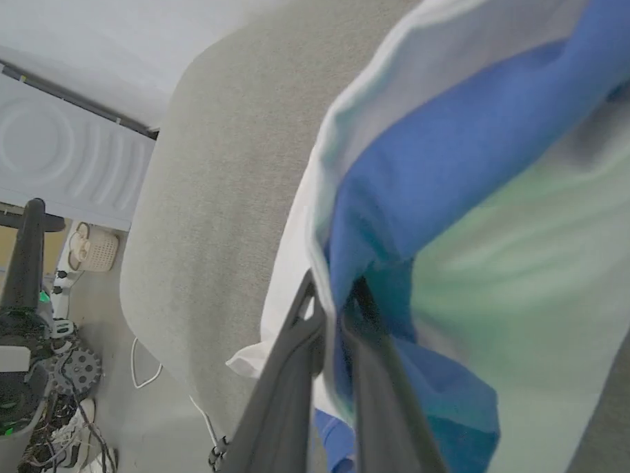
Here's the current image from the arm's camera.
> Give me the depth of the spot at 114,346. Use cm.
149.2 centimetres
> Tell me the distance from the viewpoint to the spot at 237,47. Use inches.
18.7 inches
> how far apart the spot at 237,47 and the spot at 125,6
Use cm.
42.7 centimetres
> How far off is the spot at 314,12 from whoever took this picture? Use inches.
14.0 inches
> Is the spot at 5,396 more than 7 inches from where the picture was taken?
yes
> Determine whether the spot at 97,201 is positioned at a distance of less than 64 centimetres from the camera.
no
